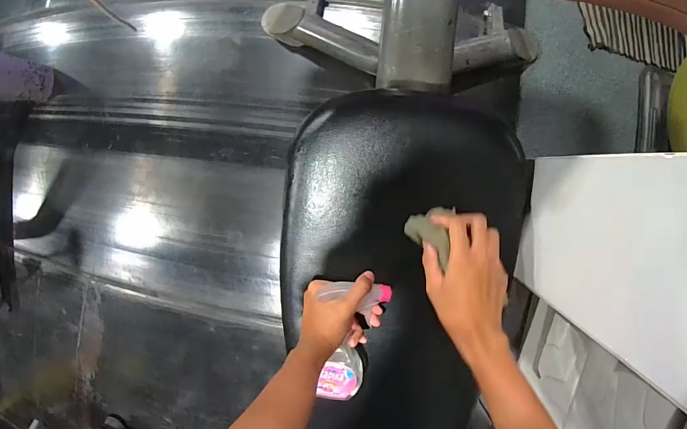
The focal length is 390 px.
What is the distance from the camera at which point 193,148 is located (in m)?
0.968

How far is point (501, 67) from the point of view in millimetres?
833

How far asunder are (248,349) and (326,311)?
2.446 feet

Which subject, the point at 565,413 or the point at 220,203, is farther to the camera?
the point at 220,203

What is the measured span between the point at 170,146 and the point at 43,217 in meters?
0.605

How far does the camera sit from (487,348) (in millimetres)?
353

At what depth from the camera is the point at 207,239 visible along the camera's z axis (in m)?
1.013

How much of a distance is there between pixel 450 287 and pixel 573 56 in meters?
0.885

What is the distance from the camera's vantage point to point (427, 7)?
0.429 metres

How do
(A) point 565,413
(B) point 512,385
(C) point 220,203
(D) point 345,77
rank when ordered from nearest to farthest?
(B) point 512,385, (A) point 565,413, (D) point 345,77, (C) point 220,203

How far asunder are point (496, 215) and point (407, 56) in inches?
9.24

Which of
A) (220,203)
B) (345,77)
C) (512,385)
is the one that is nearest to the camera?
(512,385)

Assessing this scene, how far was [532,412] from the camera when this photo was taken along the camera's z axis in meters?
0.306

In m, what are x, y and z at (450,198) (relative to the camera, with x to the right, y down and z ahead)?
(0.131, -0.020, 0.464)

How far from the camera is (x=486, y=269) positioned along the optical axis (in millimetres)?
384

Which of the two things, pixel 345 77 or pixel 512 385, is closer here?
pixel 512 385

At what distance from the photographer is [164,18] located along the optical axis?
94.5 cm

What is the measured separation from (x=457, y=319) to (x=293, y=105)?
0.704 meters

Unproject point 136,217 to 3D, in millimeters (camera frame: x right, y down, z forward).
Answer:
(-607, 8, 1012)

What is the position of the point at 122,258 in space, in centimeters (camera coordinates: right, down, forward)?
(-67.8, 13.2, 103.6)

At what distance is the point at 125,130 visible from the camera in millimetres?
975

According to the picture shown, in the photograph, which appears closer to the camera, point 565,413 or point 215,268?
point 565,413

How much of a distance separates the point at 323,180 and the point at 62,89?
1.118 m
